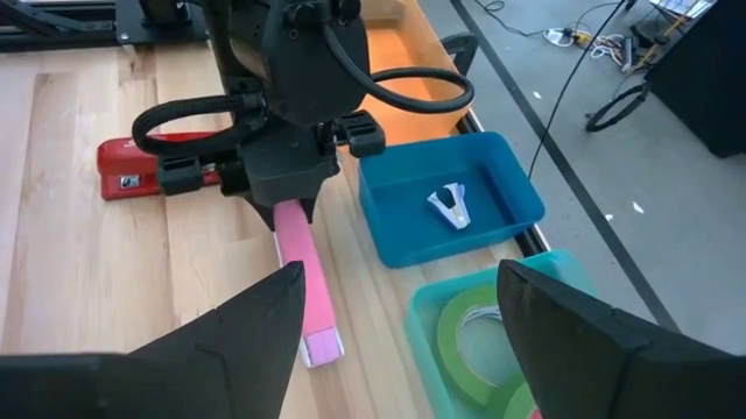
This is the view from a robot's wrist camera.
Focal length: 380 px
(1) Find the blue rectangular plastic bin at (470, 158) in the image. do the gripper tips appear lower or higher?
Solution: lower
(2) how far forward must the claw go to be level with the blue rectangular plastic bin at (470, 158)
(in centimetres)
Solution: 38.0
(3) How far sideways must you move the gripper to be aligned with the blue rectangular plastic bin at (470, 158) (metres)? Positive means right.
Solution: +0.117
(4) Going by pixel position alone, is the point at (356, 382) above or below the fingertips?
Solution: below
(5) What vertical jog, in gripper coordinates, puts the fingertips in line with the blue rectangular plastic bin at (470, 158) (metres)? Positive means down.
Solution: +0.050
